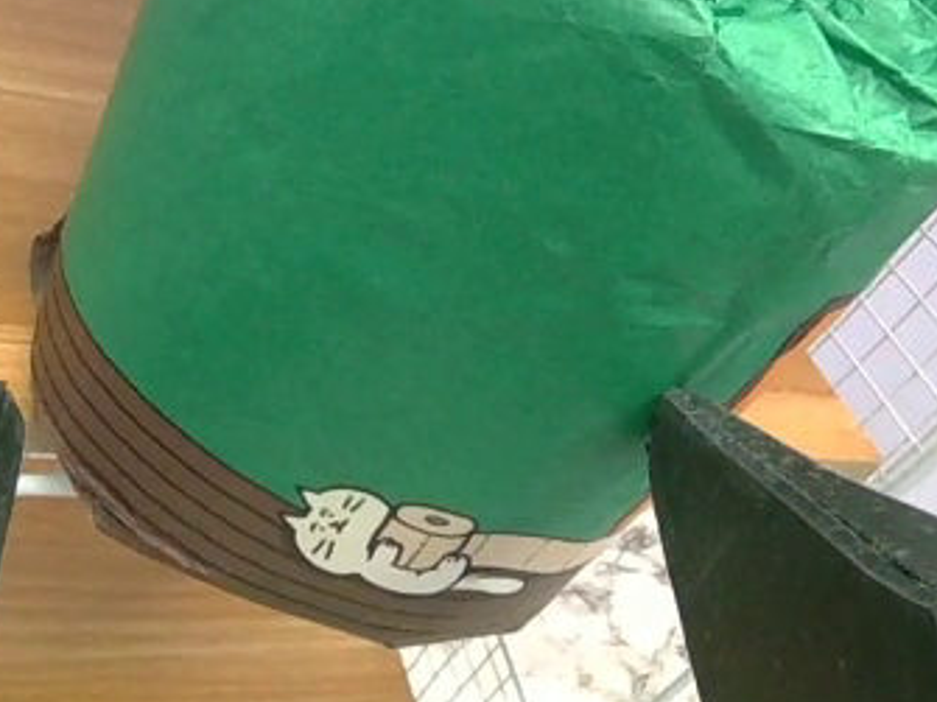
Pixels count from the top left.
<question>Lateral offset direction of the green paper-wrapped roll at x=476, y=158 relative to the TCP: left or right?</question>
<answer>Right.</answer>
